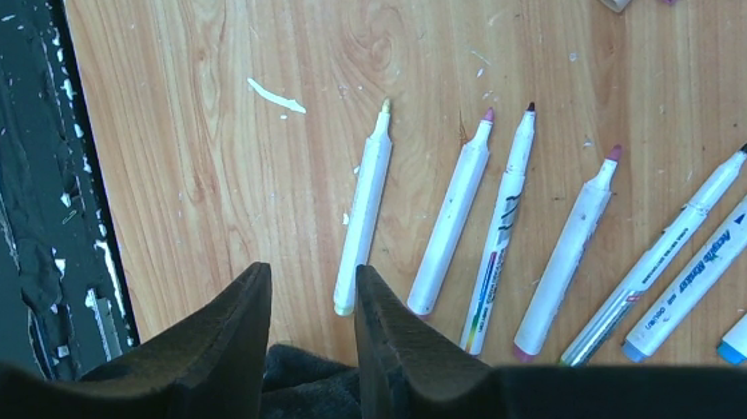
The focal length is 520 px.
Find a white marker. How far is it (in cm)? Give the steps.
Position in the image: (378, 146)
Edges: (342, 316), (388, 99)
Size in the image = sqrt((388 - 342)**2 + (316 - 99)**2) = 222 px
Actual size ~ 11.3 cm
Depth = focal length * actual size / size in the image = 520 * 11.3 / 222 = 26.5 cm
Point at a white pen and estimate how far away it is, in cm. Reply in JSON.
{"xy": [680, 230], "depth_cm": 22.8}
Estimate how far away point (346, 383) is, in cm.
23.4
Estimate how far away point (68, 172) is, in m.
0.299
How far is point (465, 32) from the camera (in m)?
0.238
